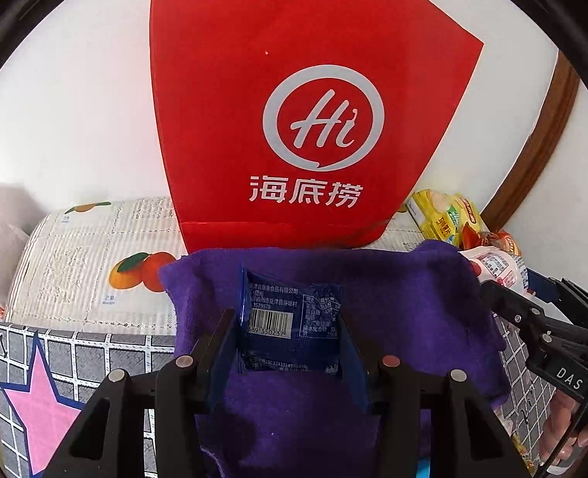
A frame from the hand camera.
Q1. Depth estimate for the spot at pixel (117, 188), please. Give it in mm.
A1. 254mm or so.

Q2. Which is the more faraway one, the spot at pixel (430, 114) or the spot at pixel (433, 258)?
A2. Probably the spot at pixel (433, 258).

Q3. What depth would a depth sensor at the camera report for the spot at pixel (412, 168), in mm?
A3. The spot at pixel (412, 168) sits about 188mm away.

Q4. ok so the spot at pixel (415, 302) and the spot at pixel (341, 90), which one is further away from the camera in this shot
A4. The spot at pixel (415, 302) is the more distant one.

